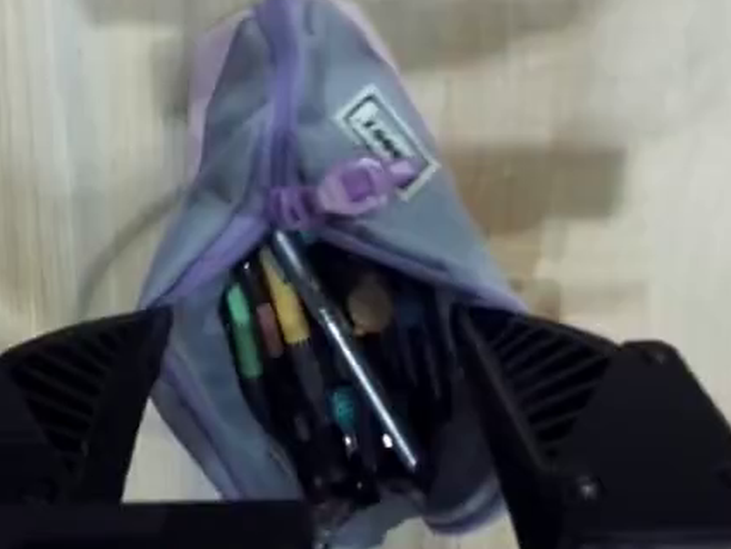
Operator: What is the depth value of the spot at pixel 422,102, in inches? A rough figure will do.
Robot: 10 inches
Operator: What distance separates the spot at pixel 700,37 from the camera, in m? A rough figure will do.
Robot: 0.25 meters
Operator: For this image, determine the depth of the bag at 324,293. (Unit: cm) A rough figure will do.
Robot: 24 centimeters
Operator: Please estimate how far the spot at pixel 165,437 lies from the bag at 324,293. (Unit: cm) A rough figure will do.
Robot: 13 centimeters
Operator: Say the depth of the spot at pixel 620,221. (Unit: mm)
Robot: 272 millimeters
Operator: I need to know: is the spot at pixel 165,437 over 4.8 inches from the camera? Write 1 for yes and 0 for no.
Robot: 1
